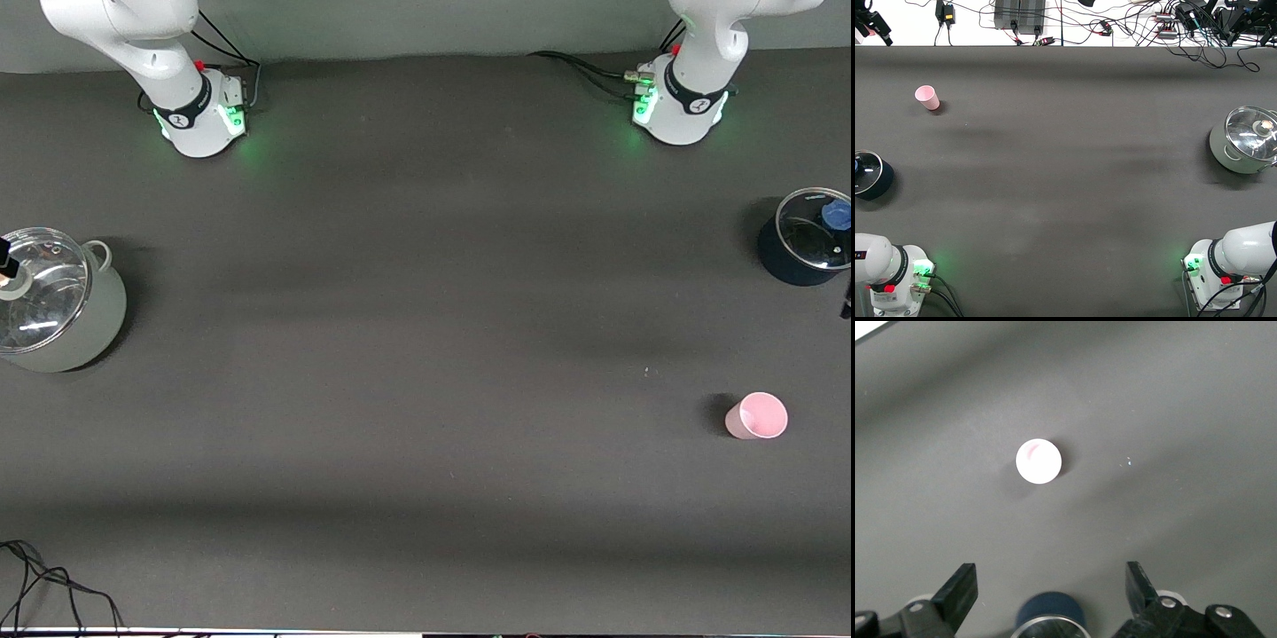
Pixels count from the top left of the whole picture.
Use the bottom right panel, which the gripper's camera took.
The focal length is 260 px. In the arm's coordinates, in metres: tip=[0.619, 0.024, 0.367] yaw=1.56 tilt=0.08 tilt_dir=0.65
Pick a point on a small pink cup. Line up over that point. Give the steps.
Small pink cup: pixel (1038, 461)
Going straight down, the gripper lands at: (1054, 485)
Error right in the image ≈ -0.031 m
Error up in the image ≈ 0.052 m
Image right, in the arm's axes = (cos(yaw), sin(yaw)) = (cos(1.56), sin(1.56)) = (0.011, 1.000)
Image up, in the arm's axes = (-sin(yaw), cos(yaw)) = (-1.000, 0.011)
Move = error right × image right + error up × image up = -0.031 × (0.011, 1.000) + 0.052 × (-1.000, 0.011) = (-0.052, -0.030) m
New position = tip + move = (0.619, 0.024) + (-0.052, -0.030) = (0.567, -0.006) m
Length of the move = √((-0.052)² + (-0.030)²) = 0.060 m
Lined up before moving (within 0.02 m)? 0.060 ≥ 0.02, so no
